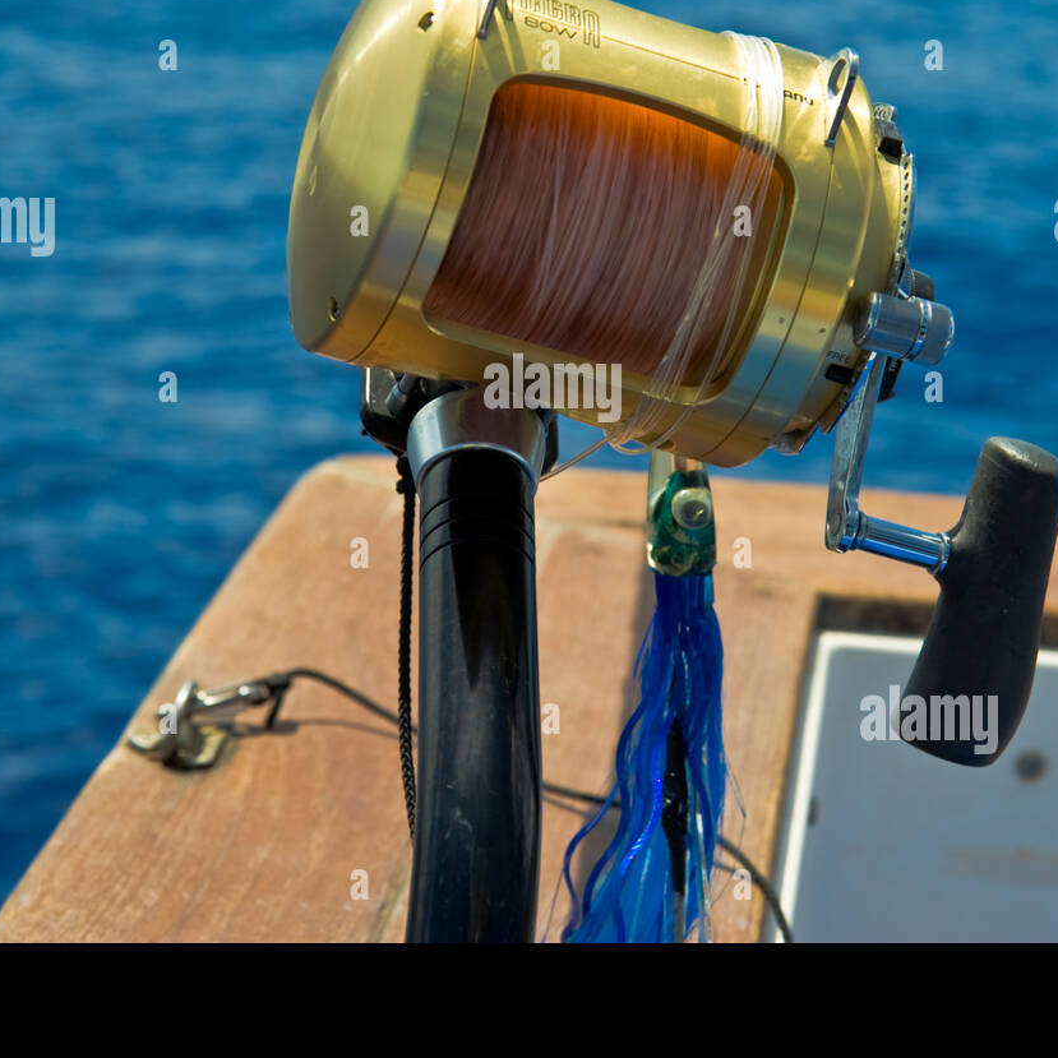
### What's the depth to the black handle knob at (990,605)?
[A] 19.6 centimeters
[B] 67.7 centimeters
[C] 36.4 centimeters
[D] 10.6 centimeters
B

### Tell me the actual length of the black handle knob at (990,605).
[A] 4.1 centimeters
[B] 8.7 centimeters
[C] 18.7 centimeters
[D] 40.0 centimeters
B

